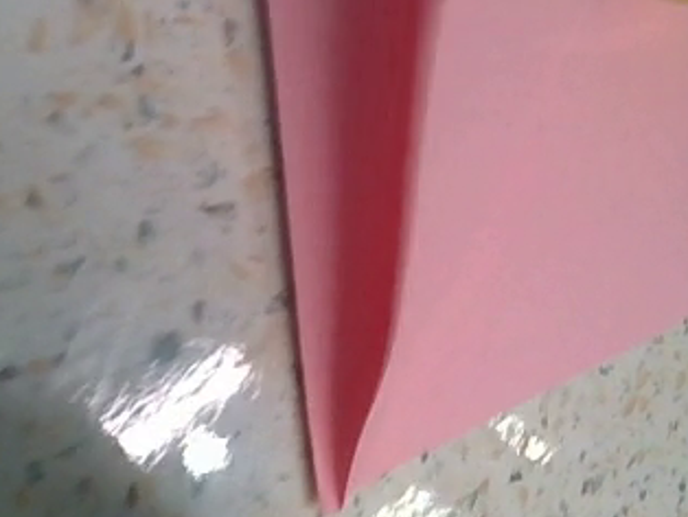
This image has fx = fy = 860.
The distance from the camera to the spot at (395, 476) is 11.4 cm.
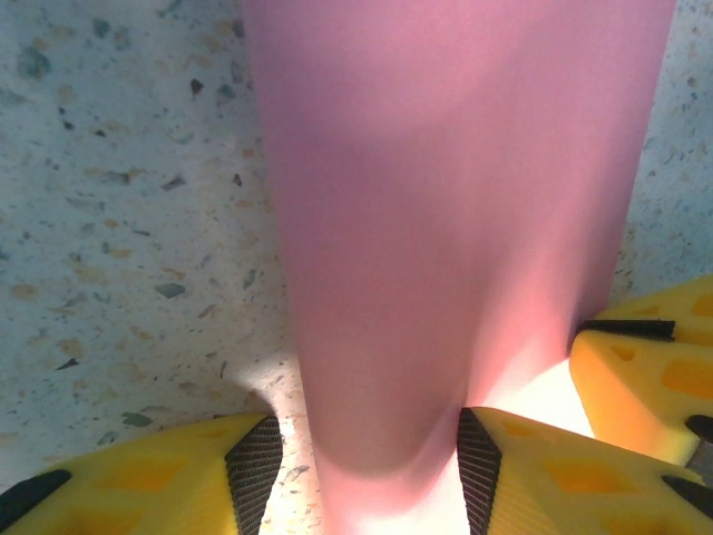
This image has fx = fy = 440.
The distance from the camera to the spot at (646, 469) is 6.3 cm.
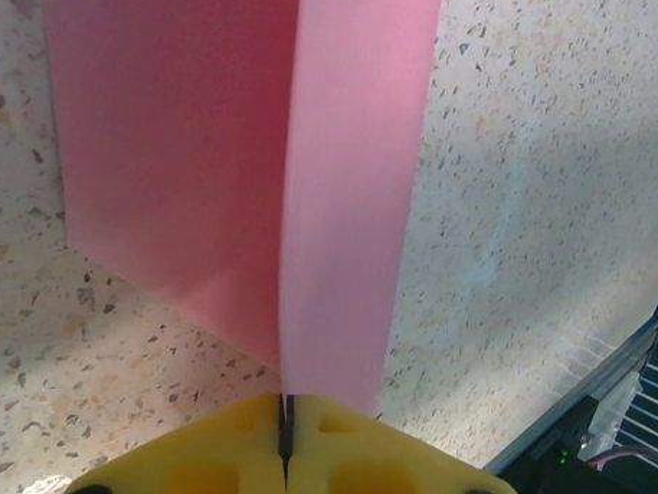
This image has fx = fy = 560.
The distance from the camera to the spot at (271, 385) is 15.2 cm.
